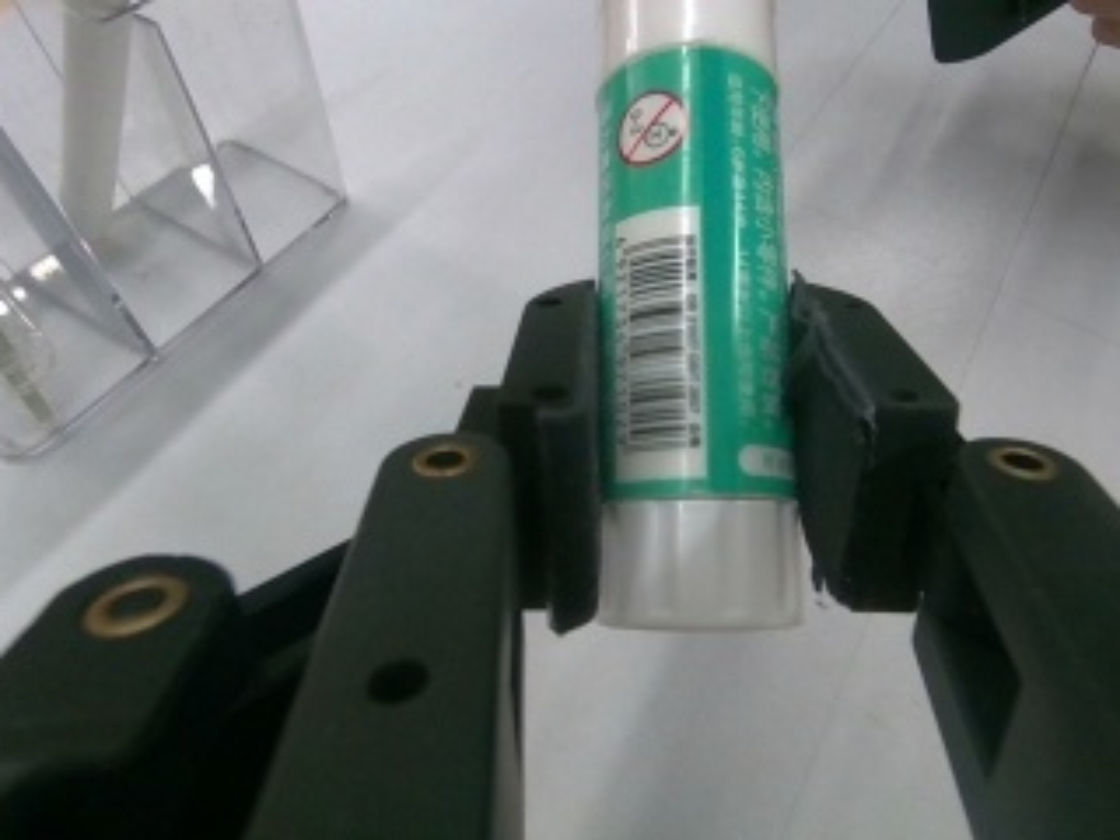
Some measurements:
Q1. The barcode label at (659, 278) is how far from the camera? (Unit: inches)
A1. 3.9 in

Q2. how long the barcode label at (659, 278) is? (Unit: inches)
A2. 1.4 in

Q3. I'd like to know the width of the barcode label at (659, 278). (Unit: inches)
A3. 0.4 in

